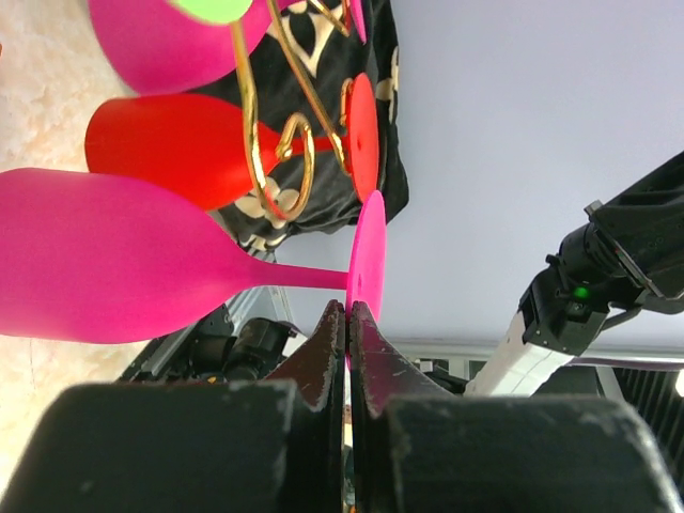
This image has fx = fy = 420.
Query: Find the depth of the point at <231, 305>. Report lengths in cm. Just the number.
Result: 72.6
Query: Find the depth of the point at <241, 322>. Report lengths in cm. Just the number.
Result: 75.6
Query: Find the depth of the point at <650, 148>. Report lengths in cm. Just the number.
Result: 60.6
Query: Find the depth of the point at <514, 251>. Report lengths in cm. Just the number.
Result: 75.2
